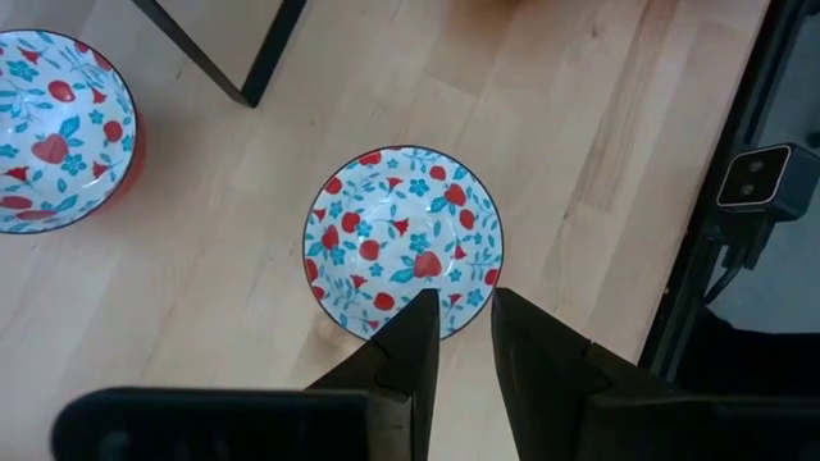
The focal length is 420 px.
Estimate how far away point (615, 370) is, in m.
0.063
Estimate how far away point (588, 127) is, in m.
0.322
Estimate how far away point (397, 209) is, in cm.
29.3
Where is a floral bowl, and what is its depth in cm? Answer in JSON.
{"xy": [405, 237], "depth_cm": 29.5}
